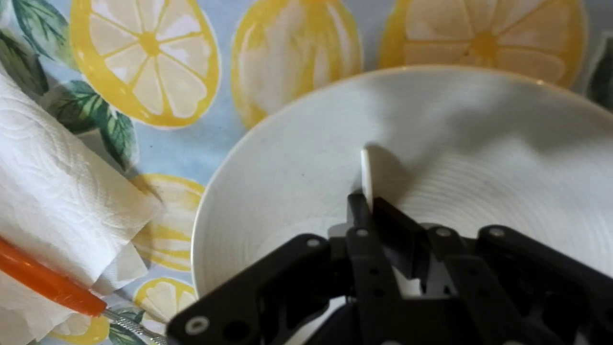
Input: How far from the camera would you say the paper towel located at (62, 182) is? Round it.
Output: around 20cm
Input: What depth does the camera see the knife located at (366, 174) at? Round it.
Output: around 16cm
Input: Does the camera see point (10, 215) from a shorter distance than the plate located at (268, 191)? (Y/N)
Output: N
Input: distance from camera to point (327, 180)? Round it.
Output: around 17cm
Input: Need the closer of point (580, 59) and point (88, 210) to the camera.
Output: point (580, 59)
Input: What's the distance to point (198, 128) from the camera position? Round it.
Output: around 18cm
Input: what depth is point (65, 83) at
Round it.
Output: around 19cm
